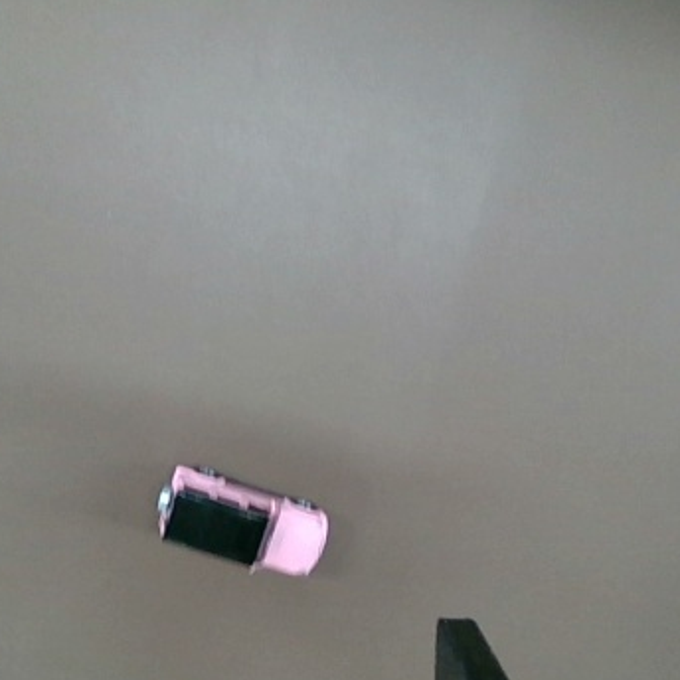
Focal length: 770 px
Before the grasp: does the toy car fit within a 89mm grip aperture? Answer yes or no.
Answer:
yes
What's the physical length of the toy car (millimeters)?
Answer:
roughly 131mm
